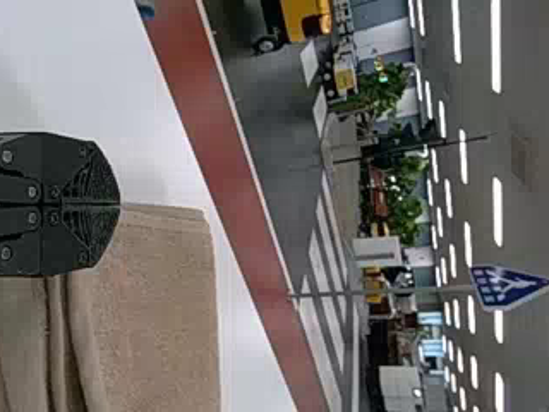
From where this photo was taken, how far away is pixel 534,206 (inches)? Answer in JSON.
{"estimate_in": 193.6}

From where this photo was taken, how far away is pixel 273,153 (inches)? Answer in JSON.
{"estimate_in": 153.4}

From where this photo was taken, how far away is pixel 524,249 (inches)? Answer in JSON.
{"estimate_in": 216.5}

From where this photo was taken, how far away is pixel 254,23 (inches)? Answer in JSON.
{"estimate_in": 155.9}

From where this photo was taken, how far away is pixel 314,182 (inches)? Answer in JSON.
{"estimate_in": 224.9}

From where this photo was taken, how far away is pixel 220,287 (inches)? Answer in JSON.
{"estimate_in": 18.0}

